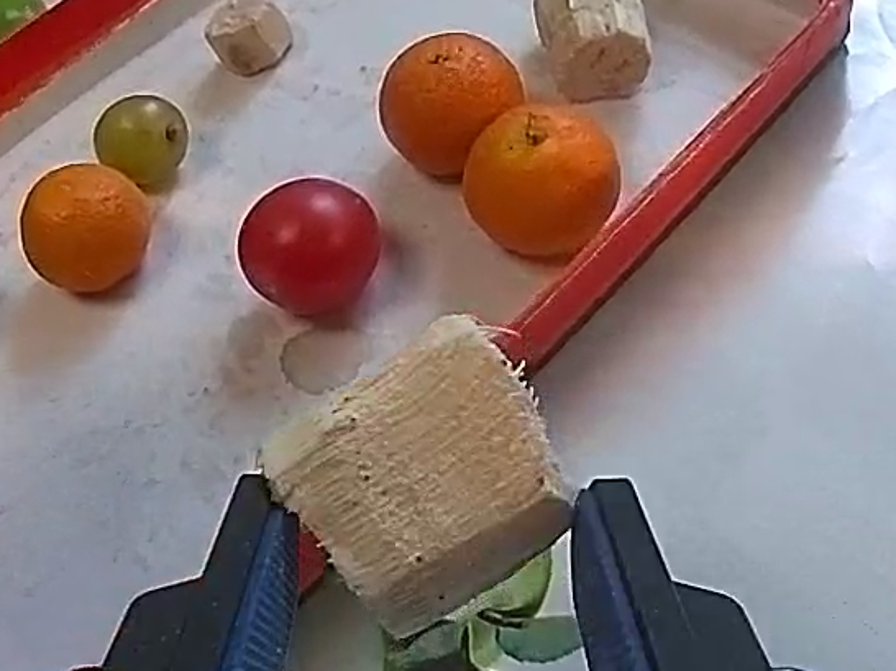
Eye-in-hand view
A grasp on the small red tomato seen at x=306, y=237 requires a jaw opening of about 3.2cm.
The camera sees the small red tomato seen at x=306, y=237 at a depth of 22.5cm.
